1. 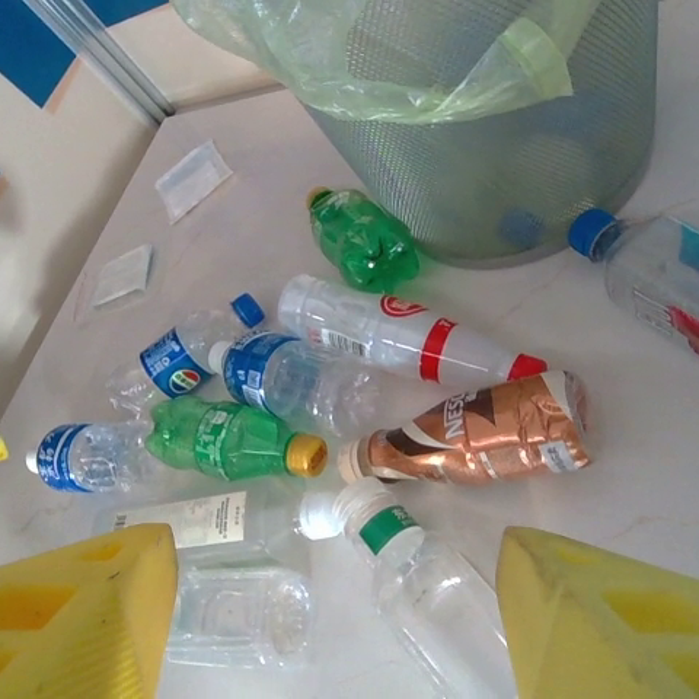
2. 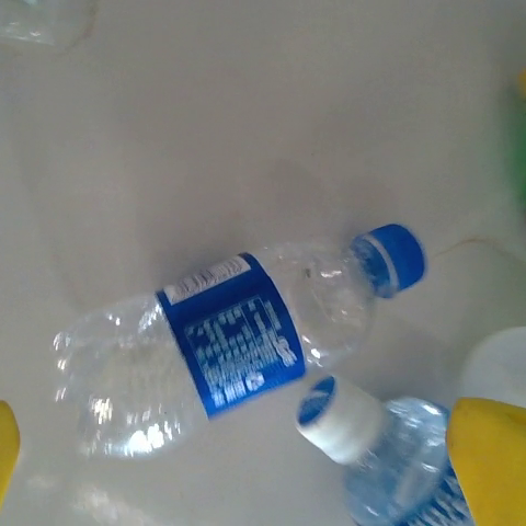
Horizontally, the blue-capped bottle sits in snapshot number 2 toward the left.
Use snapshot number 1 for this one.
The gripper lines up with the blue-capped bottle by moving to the left.
